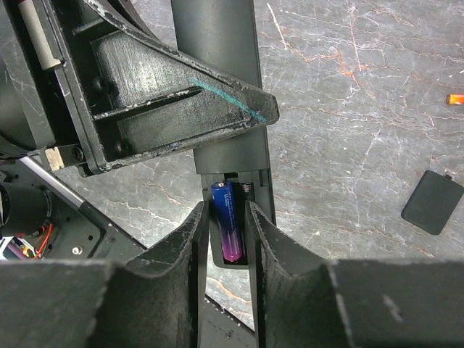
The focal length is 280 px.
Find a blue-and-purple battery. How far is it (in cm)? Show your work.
Pixel: (221, 190)
Edges: (220, 181), (234, 261)
Apparent size = √((234 - 220)² + (261 - 181)²) = 81 px
True size ≈ 4.3 cm
Depth = focal length × true size / apparent size = 280 × 4.3 / 81 = 14.9 cm
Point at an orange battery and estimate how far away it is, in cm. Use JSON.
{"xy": [453, 99], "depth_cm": 28.8}
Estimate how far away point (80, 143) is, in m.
0.13
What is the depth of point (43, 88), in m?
0.12
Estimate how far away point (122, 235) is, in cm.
34.1
